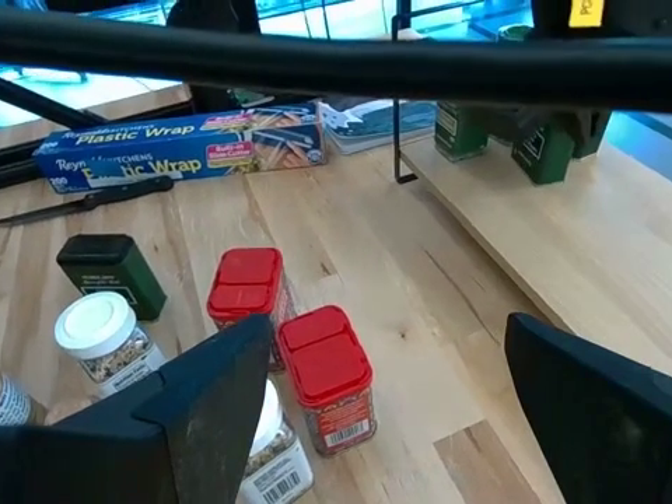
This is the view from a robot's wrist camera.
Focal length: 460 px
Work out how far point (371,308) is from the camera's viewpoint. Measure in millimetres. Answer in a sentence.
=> Point (371,308) sits about 402 millimeters away.
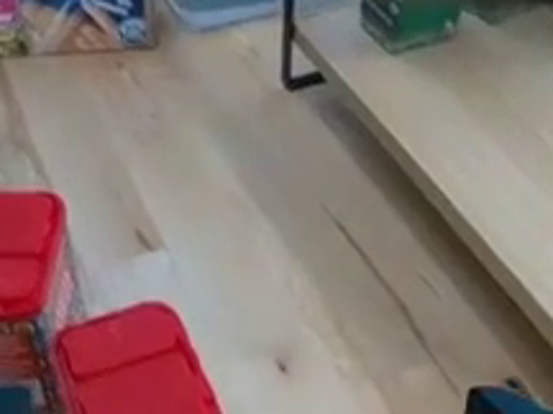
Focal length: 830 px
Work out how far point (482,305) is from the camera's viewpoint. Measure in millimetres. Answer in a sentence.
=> Point (482,305) sits about 407 millimeters away.
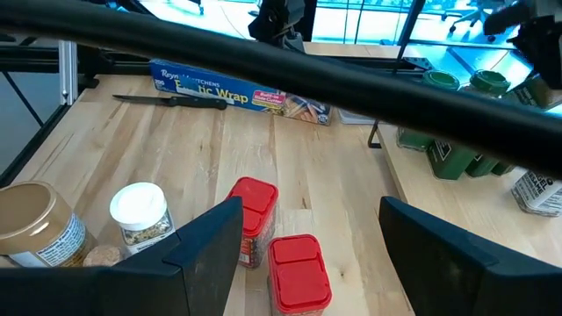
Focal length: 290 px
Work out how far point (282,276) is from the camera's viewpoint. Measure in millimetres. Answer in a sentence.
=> Point (282,276) sits about 239 millimeters away.
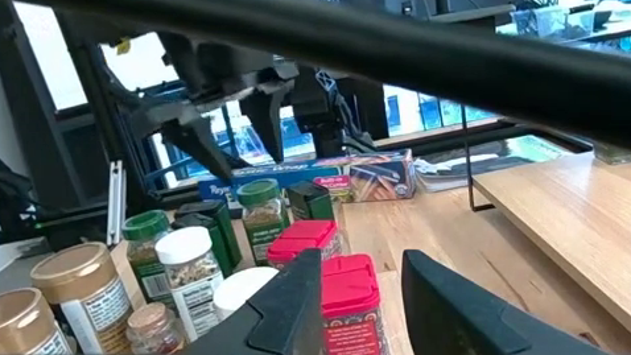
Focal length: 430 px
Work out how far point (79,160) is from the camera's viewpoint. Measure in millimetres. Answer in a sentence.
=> Point (79,160) sits about 2522 millimeters away.
